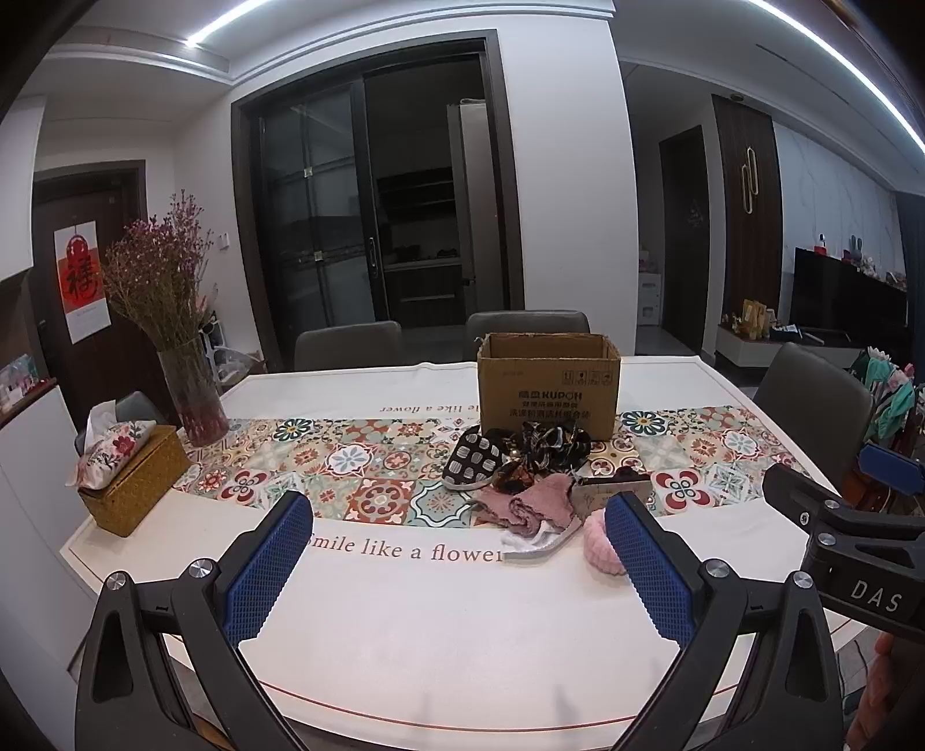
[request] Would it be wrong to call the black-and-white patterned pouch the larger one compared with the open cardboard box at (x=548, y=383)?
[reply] yes
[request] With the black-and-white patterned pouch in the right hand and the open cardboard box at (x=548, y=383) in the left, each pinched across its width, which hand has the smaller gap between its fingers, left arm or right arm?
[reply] right arm
